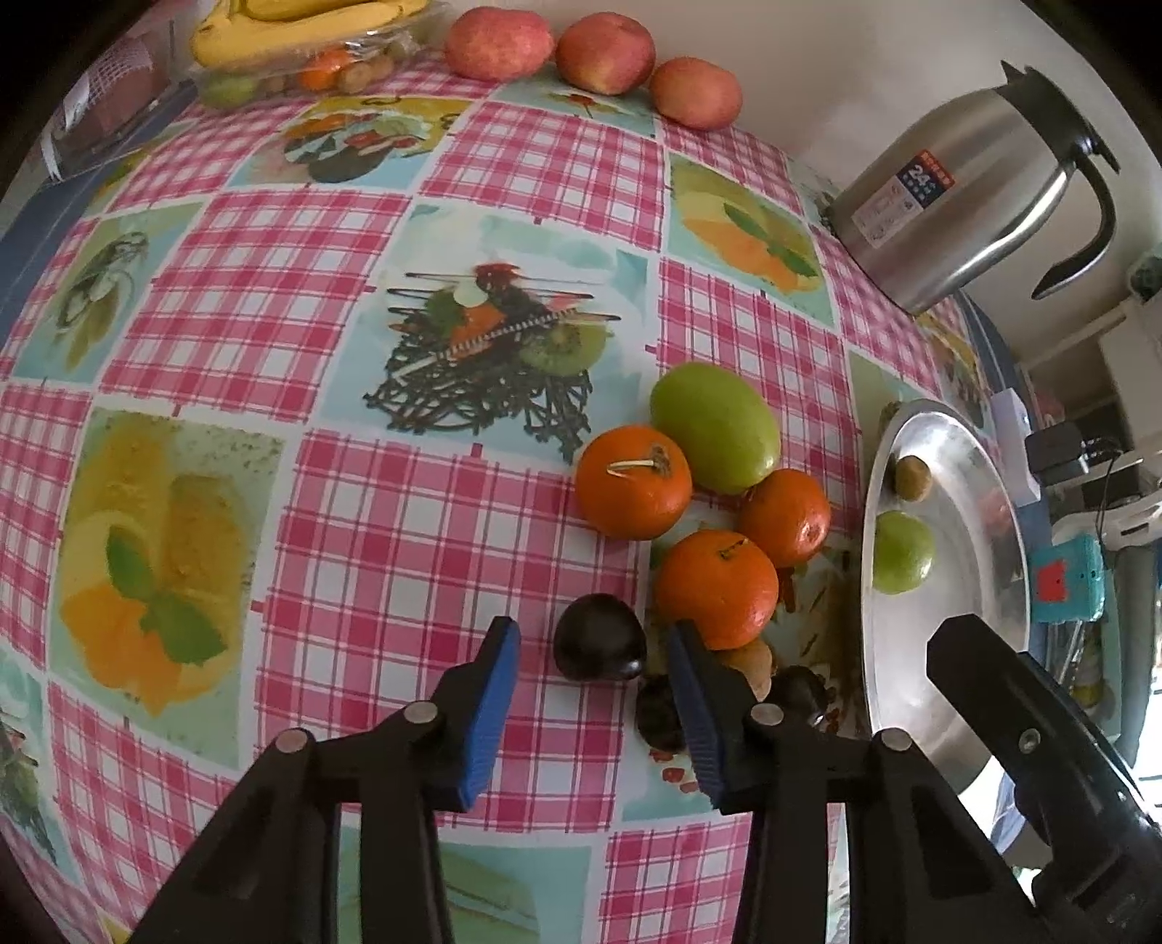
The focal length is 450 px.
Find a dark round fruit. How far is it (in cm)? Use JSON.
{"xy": [599, 640], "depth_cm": 12.5}
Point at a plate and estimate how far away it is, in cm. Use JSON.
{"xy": [970, 483], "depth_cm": 22.7}
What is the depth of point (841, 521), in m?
0.191
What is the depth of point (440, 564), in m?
0.135
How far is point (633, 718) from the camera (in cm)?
14.1
